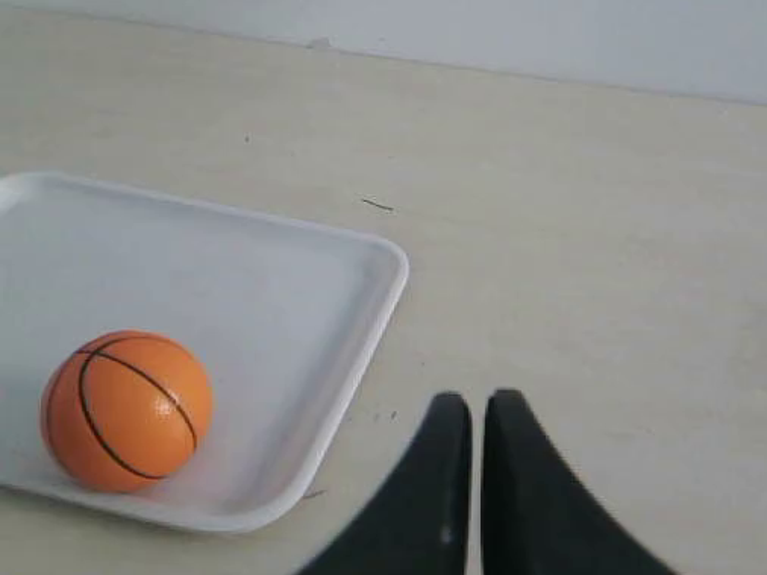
Operator: How far should you strafe to line up with the white tray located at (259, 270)? (in cm)
Robot: 12.0 to the left
Operator: Relative to the hand, does the orange ball fall on the left or right?
Robot: left
Operator: How far in the gripper's pointing direction does the orange ball lie beyond the fingertips? (in cm) Digits only.
Robot: 13.4
Operator: How far should the end effector advance along its axis to be level with the white tray? (in cm) Digits only.
Robot: 28.5
